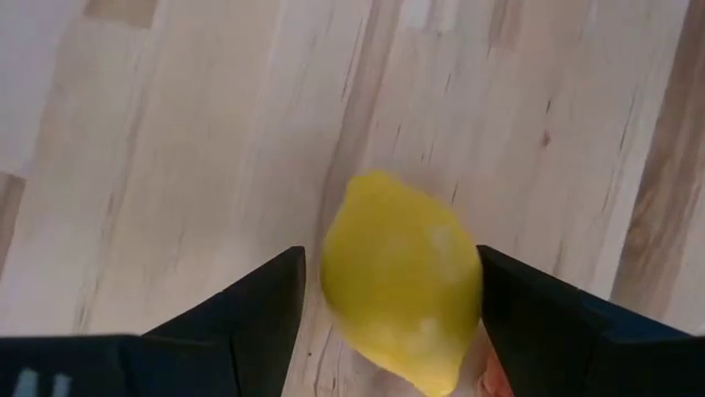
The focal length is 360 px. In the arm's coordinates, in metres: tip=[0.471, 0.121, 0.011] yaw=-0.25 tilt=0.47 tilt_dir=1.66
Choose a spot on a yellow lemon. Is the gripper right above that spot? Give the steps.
Yellow lemon: at (402, 276)
Going straight down, the gripper lands at: (392, 261)
Gap right in the picture ≈ 0.005 m
Gap up in the picture ≈ -0.002 m
Picture right, in the arm's axes = (cos(yaw), sin(yaw)) = (cos(-0.25), sin(-0.25)) = (0.969, -0.247)
Picture up, in the arm's axes = (-sin(yaw), cos(yaw)) = (0.247, 0.969)
Move = gap right × picture right + gap up × picture up = 0.005 × (0.969, -0.247) + (-0.002) × (0.247, 0.969) = (0.004, -0.003) m
Target = tip + move = (0.471, 0.121) + (0.004, -0.003) = (0.475, 0.118) m
Length of the move = √(0.004² + (-0.003)²) = 0.005 m
Lined up (within 0.02 m)? 0.005 < 0.02, so yes
